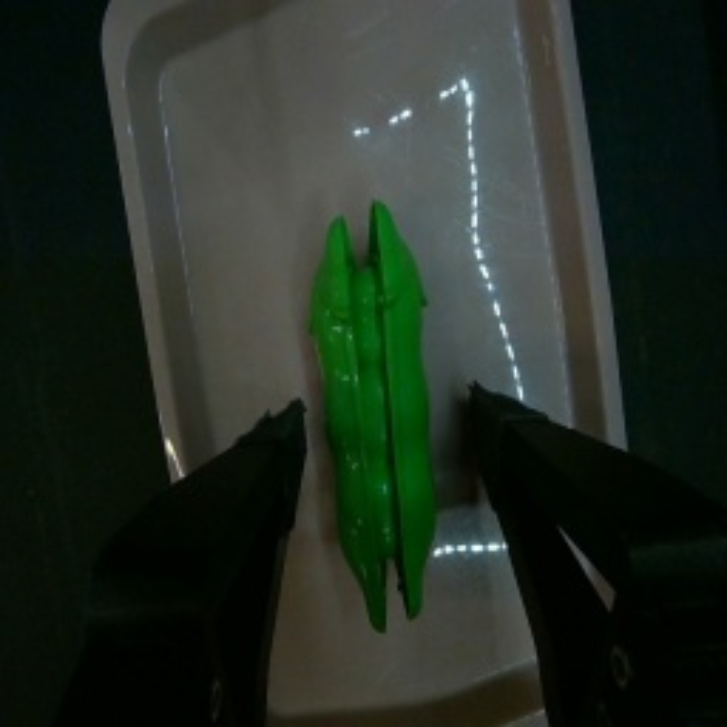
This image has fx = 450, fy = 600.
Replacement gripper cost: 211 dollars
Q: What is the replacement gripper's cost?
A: 211 dollars
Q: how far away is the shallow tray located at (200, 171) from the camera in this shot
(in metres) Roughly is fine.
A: 0.15
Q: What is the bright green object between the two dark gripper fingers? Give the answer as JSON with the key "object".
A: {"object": "toy pea pod"}
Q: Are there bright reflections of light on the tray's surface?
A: Yes, there are.
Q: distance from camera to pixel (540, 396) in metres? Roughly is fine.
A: 0.15
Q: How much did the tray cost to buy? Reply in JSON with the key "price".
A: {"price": "can't tell from the photo"}
